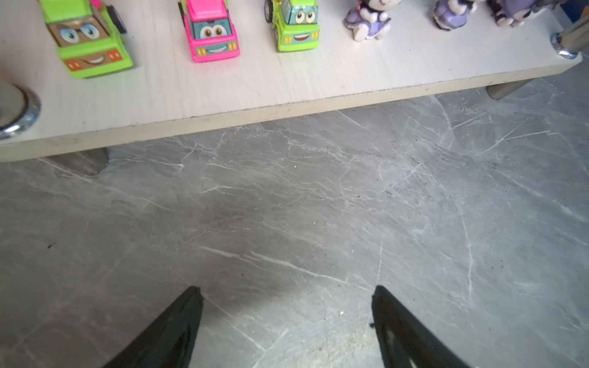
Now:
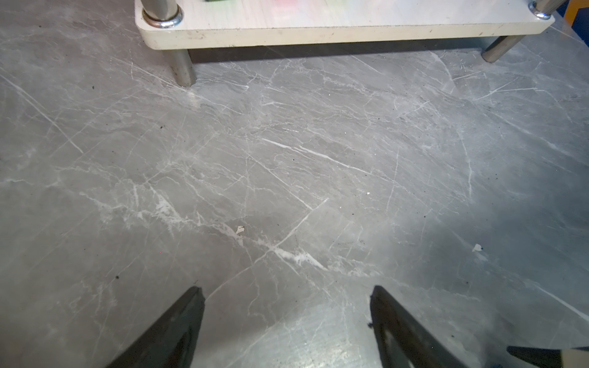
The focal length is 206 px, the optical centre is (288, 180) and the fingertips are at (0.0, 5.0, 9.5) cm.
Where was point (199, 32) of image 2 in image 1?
[67, 138]
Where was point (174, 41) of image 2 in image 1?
[27, 152]
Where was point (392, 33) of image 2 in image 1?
[374, 97]
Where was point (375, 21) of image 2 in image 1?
[350, 86]
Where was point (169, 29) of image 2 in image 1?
[11, 141]
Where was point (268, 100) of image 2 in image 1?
[210, 184]
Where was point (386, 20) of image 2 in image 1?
[367, 83]
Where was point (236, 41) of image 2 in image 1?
[138, 136]
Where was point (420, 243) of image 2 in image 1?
out of view
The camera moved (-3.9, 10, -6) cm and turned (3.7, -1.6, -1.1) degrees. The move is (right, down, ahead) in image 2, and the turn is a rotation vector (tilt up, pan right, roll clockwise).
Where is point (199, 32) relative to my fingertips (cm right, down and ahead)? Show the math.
Match in image 1: (67, 138)
Lens distortion: small
With the camera's turn undone = (67, 138) rotated by (-3.7, 1.6, 1.1) degrees = (82, 149)
Shift in x = 82 − 199 = -117 px
Pixels from centre = 82 − 288 = -206 px
Depth = (focal length × move right − pixels from centre × move ahead) ÷ shift = (206 × (-3.9) − (-206) × (-6)) ÷ (-117) = (-803.4 − 1236) ÷ (-117) = -2039.4 ÷ (-117) = 17.4 cm
Right of the camera ≈ -7.4 cm
Down from the camera ≈ -11.7 cm
Offset = (right, down, depth) − fingertips = (-7.4, -11.7, 17.4) − (0.0, 5.0, 9.5) = (-7.4, -16.7, 7.9) cm
Between the fingers? no
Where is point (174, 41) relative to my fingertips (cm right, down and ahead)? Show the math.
Match in image 1: (27, 152)
Lens distortion: small
With the camera's turn undone = (27, 152) rotated by (-3.7, 1.6, 1.1) degrees = (44, 161)
Shift in x = 44 − 174 = -130 px
Pixels from centre = 44 − 288 = -244 px
Depth = (focal length × move right − pixels from centre × move ahead) ÷ shift = (206 × (-3.9) − (-244) × (-6)) ÷ (-130) = (-803.4 − 1464) ÷ (-130) = -2267.4 ÷ (-130) = 17.4 cm
Right of the camera ≈ -9.6 cm
Down from the camera ≈ -11.0 cm
Offset = (right, down, depth) − fingertips = (-9.6, -11.0, 17.4) − (0.0, 5.0, 9.5) = (-9.6, -16.0, 7.9) cm
Between the fingers? no
